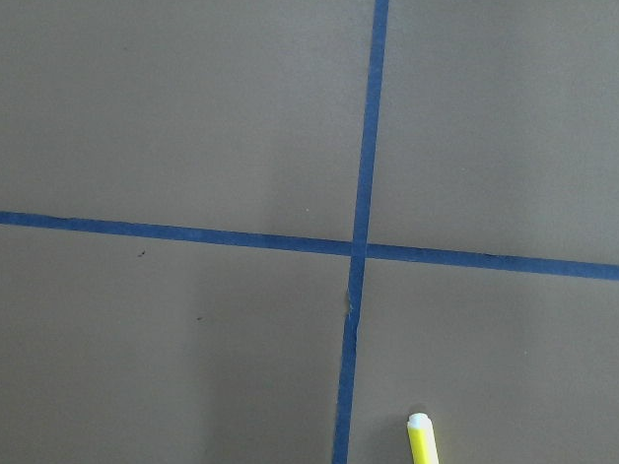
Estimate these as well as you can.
- I want to know how far the spot at (x=99, y=432) is from the camera.
- around 331 mm
- Quick one: depth of the spot at (x=191, y=209)?
- around 337 mm
- Kindly provide the distance between the spot at (x=125, y=365) and the spot at (x=477, y=280).
- around 257 mm
- Looking at this photo, what's the depth of the spot at (x=149, y=18)?
- around 353 mm
